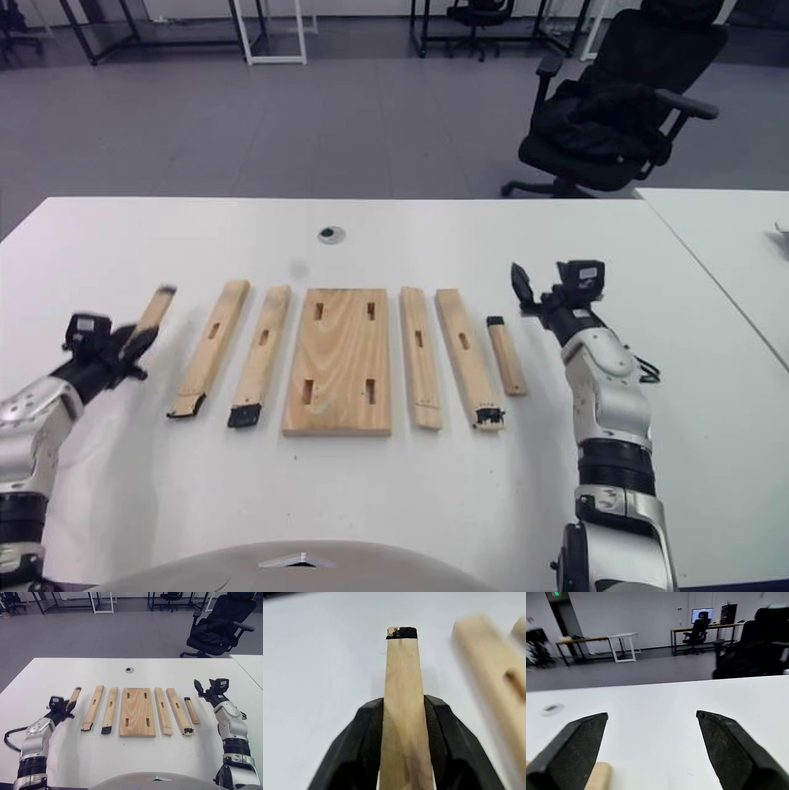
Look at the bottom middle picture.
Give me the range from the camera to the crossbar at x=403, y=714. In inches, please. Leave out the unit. 3.4
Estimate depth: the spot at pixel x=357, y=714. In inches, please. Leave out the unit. 2.8
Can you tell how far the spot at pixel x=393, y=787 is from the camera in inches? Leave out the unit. 2.7
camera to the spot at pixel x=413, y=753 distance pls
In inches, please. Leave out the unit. 2.9
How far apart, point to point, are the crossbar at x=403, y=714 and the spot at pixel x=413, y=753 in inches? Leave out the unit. 0.9
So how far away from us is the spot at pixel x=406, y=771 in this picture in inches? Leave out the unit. 2.8
